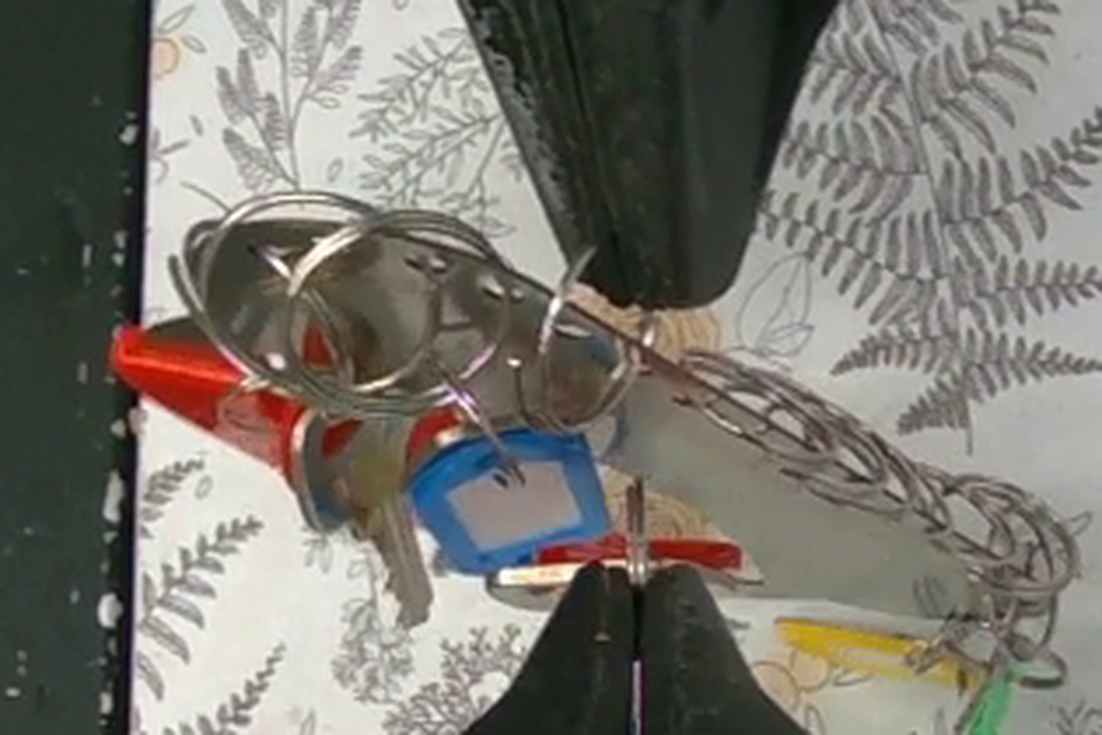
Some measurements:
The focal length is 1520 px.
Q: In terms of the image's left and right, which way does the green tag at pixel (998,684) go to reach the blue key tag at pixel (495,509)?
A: Left.
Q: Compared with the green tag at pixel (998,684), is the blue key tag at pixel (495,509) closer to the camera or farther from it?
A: Closer.
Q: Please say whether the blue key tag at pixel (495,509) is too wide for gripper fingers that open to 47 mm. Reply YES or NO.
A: NO.
